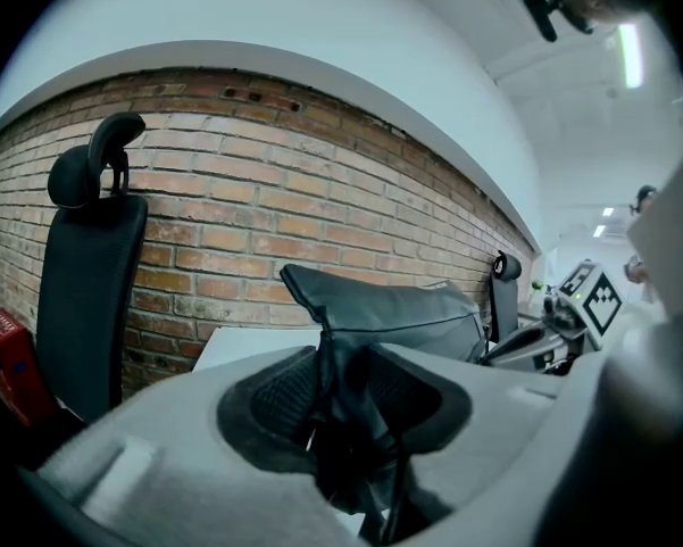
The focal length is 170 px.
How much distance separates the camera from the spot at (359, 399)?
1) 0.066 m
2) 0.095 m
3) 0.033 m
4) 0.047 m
2) 0.095 m
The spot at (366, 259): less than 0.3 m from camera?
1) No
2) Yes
1) No
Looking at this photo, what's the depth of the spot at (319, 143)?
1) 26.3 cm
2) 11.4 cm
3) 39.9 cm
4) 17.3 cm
3) 39.9 cm
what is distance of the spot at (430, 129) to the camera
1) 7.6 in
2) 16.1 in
2) 16.1 in
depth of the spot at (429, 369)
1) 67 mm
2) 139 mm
1) 67 mm
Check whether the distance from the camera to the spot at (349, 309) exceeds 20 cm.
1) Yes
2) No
2) No
